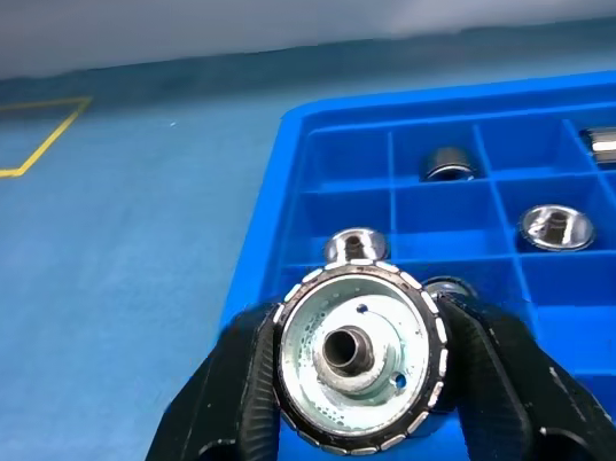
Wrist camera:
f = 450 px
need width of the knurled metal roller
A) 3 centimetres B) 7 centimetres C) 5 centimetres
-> A)
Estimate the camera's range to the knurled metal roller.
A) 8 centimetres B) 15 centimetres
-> A)
